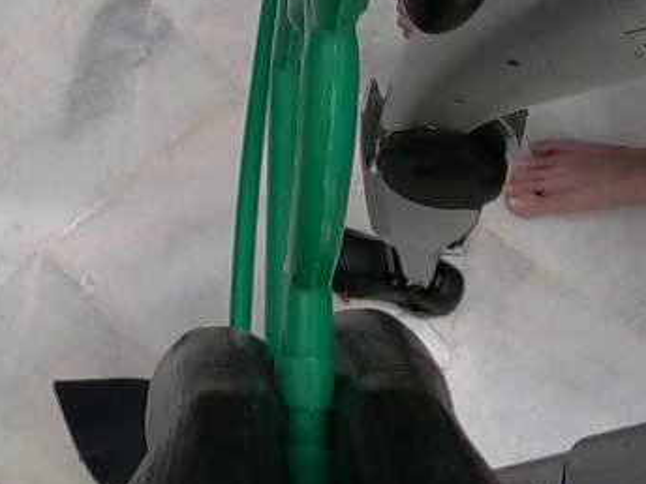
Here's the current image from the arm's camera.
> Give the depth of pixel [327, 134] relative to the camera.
7.2 cm or so.
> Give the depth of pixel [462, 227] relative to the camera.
53.0 cm or so.
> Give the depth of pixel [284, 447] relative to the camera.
6.7 cm or so.
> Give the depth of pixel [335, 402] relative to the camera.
7.4 cm or so.
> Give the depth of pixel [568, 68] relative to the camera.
35.1 cm or so.
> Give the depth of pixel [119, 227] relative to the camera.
78.3 cm or so.
